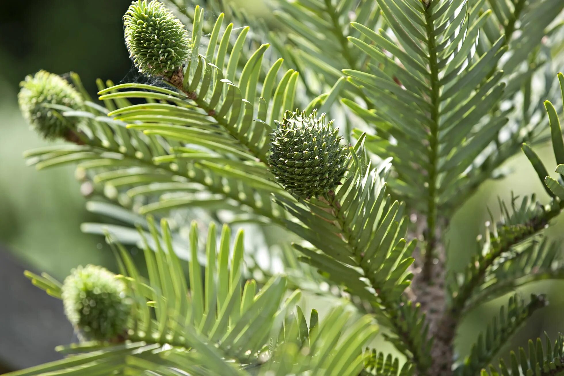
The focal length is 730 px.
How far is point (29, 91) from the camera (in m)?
0.79
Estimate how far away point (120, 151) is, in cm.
84.2
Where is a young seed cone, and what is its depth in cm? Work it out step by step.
Location: (308, 155)
Endpoints: (289, 111), (324, 195)
Size in pixels = sqrt((324 - 289)**2 + (195 - 111)**2) = 91 px
Real size ~ 7.3 cm
Depth = focal length * real size / size in pixels = 730 * 7.3 / 91 = 58.6 cm
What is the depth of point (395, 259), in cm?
65.5
